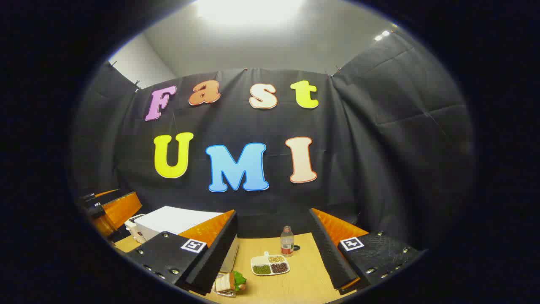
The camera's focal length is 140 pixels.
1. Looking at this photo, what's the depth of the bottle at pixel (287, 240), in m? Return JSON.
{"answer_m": 0.457}
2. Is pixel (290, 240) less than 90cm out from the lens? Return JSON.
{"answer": true}
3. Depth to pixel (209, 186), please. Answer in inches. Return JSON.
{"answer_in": 26.8}
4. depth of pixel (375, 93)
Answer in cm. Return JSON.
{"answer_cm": 53.0}
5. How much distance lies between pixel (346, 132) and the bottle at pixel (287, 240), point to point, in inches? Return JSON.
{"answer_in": 31.0}
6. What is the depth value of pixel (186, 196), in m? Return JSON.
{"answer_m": 0.648}
